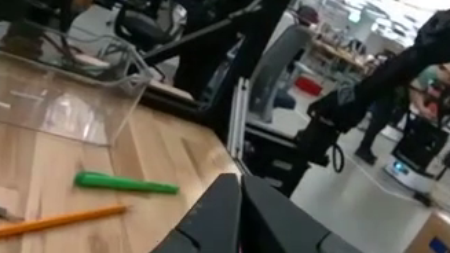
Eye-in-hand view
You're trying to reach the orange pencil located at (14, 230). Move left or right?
left

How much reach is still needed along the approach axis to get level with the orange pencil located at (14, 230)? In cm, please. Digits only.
20.9

